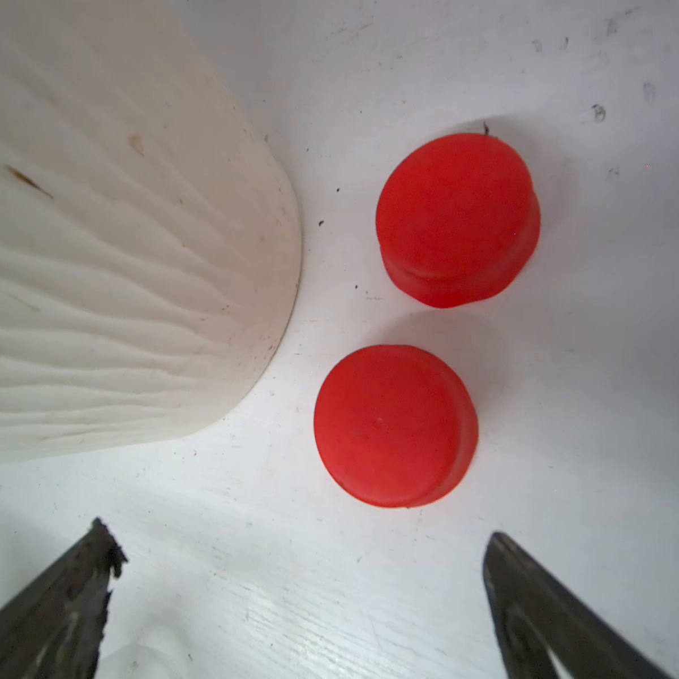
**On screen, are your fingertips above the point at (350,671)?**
yes

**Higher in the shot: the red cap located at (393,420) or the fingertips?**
the red cap located at (393,420)

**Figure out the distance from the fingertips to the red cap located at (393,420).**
3.1 in

